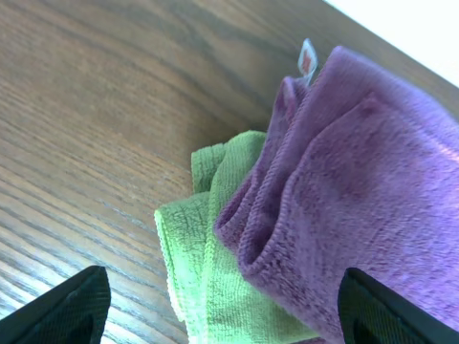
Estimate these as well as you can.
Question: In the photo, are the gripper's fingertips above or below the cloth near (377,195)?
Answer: Below

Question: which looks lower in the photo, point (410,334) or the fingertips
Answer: Point (410,334)

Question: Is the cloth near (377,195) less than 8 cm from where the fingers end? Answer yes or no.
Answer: No

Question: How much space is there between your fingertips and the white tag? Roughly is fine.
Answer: 15 cm

